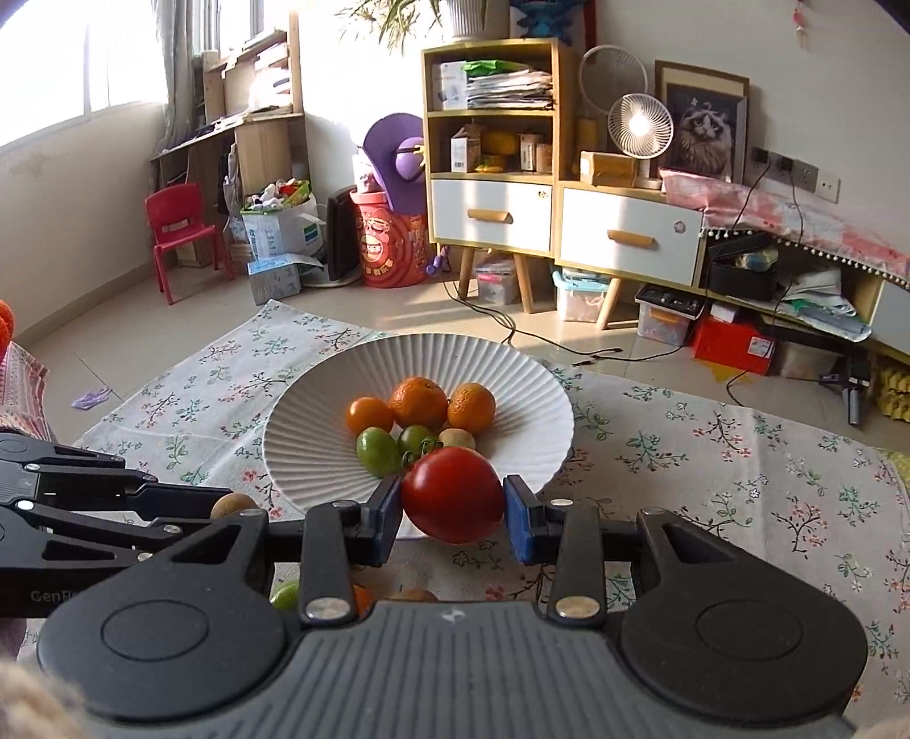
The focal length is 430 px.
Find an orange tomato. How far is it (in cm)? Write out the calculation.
Location: (368, 411)
Edges: (346, 417), (392, 413)
Apparent span = √((392 − 346)² + (417 − 413)²) = 46 px
Real span ≈ 3.4 cm
Depth = focal length × real span ÷ apparent span = 430 × 3.4 ÷ 46 = 31.8 cm
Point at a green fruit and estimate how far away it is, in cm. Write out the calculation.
Location: (377, 450)
Edges: (358, 458), (396, 445)
Apparent span = √((396 − 358)² + (458 − 445)²) = 40 px
Real span ≈ 2.7 cm
Depth = focal length × real span ÷ apparent span = 430 × 2.7 ÷ 40 = 29.0 cm
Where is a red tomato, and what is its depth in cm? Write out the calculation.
Location: (453, 496)
Edges: (406, 512), (499, 480)
Apparent span = √((499 − 406)² + (512 − 480)²) = 98 px
Real span ≈ 3.3 cm
Depth = focal length × real span ÷ apparent span = 430 × 3.3 ÷ 98 = 14.5 cm
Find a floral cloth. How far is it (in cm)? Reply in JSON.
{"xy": [782, 503], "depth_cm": 22.8}
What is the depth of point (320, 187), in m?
1.655
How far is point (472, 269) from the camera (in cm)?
127.1
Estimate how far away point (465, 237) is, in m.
1.167
